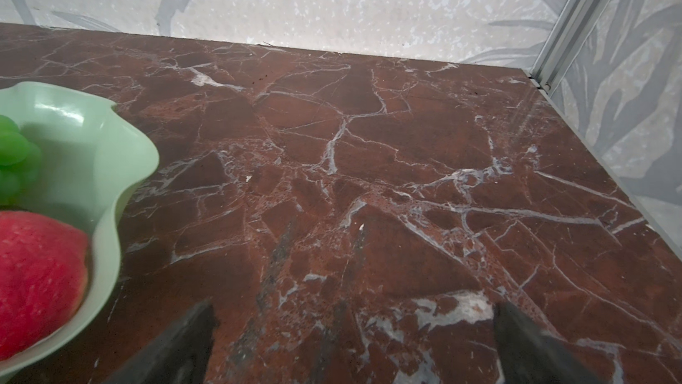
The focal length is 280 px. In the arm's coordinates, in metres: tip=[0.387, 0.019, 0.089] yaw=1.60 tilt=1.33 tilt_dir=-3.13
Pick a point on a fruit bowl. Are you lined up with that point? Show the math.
Fruit bowl: at (99, 156)
Where the gripper would land if lowered straight down: (336, 382)
Error right in the image ≈ -0.158 m
Error up in the image ≈ 0.102 m
Image right, in the arm's axes = (cos(yaw), sin(yaw)) = (cos(1.60), sin(1.60)) = (-0.029, 1.000)
Image up, in the arm's axes = (-sin(yaw), cos(yaw)) = (-1.000, -0.029)
Move = error right * image right + error up * image up = -0.158 * (-0.029, 1.000) + 0.102 * (-1.000, -0.029) = (-0.097, -0.161) m
Goal = tip + move = (0.387, 0.019) + (-0.097, -0.161) = (0.290, -0.142) m
Distance to move = sqrt((-0.097)^2 + (-0.161)^2) = 0.188 m
Lined up (within 0.02 m)? 0.188 >= 0.02, so no
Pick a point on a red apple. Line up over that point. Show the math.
Red apple: at (21, 253)
Where the gripper would land if lowered straight down: (336, 382)
Error right in the image ≈ -0.129 m
Error up in the image ≈ 0.024 m
Image right, in the arm's axes = (cos(yaw), sin(yaw)) = (cos(1.60), sin(1.60)) = (-0.029, 1.000)
Image up, in the arm's axes = (-sin(yaw), cos(yaw)) = (-1.000, -0.029)
Move = error right * image right + error up * image up = -0.129 * (-0.029, 1.000) + 0.024 * (-1.000, -0.029) = (-0.020, -0.130) m
Goal = tip + move = (0.387, 0.019) + (-0.020, -0.130) = (0.367, -0.111) m
Distance to move = sqrt((-0.020)^2 + (-0.130)^2) = 0.132 m
Lined up already (within 0.02 m)? 0.132 >= 0.02, so no
